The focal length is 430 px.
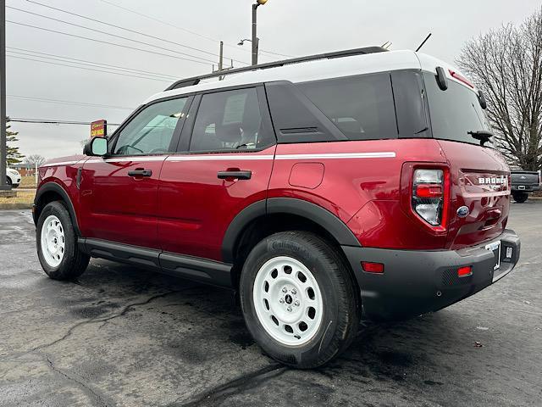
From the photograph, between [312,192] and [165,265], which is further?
[165,265]

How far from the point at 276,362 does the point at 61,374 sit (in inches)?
49.5

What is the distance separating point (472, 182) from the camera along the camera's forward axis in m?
2.48

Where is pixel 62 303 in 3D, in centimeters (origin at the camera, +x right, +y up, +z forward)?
(-182, -87, 376)

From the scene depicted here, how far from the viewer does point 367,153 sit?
2371 millimetres

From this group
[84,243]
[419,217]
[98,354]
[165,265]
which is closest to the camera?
[419,217]

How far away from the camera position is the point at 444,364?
9.02 ft

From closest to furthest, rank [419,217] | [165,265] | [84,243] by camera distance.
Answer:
[419,217] < [165,265] < [84,243]

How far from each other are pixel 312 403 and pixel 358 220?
98 centimetres

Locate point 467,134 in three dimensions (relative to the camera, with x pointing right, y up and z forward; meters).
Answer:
(1.24, 0.44, 2.73)

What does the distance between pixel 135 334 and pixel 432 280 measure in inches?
81.6

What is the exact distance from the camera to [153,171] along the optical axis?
136 inches

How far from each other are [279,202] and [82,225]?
7.94 feet

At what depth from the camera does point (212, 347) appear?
9.52ft

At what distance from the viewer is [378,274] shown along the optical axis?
233cm

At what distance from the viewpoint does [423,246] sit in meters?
2.26

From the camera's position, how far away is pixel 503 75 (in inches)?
1037

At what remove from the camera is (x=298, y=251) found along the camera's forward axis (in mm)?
2574

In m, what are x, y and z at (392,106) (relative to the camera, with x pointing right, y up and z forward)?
(0.68, 0.54, 2.42)

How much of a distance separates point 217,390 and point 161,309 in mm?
1511

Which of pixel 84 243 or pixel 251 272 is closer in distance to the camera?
pixel 251 272

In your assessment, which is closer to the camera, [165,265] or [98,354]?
[98,354]

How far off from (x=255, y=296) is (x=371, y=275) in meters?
0.83
